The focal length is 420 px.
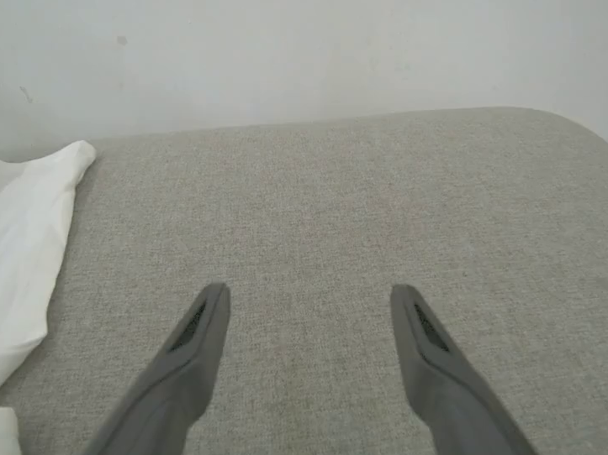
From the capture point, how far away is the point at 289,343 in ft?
0.609

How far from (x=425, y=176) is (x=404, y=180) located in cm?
1.7

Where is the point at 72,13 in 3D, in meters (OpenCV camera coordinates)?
(-0.250, -0.231, 0.478)

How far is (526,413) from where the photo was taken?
6.14 inches

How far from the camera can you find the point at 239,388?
0.549ft

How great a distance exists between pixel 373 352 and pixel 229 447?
7.3 cm

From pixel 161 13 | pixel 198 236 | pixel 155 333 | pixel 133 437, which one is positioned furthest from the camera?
pixel 161 13

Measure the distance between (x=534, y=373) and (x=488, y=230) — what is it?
0.348ft

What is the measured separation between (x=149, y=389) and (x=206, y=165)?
0.269m

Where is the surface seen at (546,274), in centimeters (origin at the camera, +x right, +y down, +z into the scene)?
(13.4, 2.6, 22.5)

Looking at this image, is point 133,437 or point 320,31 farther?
point 320,31

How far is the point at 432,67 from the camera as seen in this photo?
1.820 feet

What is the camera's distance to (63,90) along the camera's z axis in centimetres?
51.7

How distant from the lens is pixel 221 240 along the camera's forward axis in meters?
0.249

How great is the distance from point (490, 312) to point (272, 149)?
8.89 inches

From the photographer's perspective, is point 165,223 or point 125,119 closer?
point 165,223

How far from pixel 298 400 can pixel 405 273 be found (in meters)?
0.097

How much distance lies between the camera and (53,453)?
0.475ft

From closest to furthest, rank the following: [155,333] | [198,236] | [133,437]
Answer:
[133,437], [155,333], [198,236]

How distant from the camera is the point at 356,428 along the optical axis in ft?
0.501

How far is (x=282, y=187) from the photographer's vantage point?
300mm

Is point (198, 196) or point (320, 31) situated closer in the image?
point (198, 196)

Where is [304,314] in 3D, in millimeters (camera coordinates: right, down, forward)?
(0, 43, 200)
